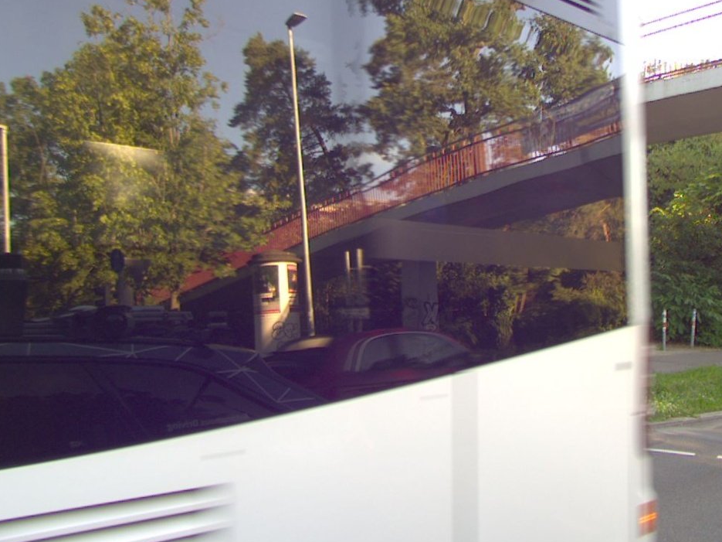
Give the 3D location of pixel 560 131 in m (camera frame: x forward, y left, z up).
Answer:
(19.00, -4.99, 3.36)

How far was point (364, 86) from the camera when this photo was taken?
117 inches

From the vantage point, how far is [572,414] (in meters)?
8.56

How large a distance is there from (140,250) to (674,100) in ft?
7.36

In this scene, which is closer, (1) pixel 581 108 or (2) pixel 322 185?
(2) pixel 322 185

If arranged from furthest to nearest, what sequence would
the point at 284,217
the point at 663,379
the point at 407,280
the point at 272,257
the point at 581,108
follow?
1. the point at 663,379
2. the point at 581,108
3. the point at 407,280
4. the point at 284,217
5. the point at 272,257

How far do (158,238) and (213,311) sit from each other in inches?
9.5

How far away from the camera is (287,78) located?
178 centimetres

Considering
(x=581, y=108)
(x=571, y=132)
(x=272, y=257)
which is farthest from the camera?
(x=571, y=132)

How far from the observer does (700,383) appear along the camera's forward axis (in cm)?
1195

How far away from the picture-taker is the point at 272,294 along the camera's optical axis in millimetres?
1738

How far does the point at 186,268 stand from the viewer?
1.61 metres

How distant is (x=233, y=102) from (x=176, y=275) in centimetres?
44

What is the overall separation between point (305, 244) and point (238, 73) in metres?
0.44

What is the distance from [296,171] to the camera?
191 cm

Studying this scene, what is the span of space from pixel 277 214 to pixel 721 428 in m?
8.07

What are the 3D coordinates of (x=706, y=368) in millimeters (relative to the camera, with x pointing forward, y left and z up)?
(13524, -6230, -1688)

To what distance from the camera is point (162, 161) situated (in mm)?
1669

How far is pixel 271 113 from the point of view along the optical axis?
1.73 m

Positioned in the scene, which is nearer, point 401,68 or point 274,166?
point 274,166

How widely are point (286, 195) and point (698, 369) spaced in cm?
1288

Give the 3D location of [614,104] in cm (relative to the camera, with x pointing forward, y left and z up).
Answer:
(307, -102, 65)

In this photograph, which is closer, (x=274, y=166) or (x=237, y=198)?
(x=237, y=198)
